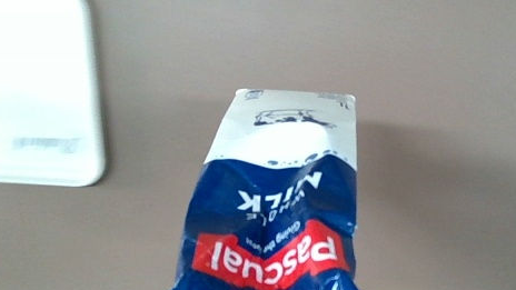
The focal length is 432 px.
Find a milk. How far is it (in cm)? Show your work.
Location: (274, 243)
Edge pixels: (177, 266), (355, 266)
Size in pixels = 355 - 177 = 178 px
Physical size ~ 4.6 cm
Distance from the camera = focal length * physical size / size in pixels = 432 * 4.6 / 178 = 11.2 cm
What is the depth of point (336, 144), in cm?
15.2
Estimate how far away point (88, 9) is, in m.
0.45
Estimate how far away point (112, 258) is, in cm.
52.8
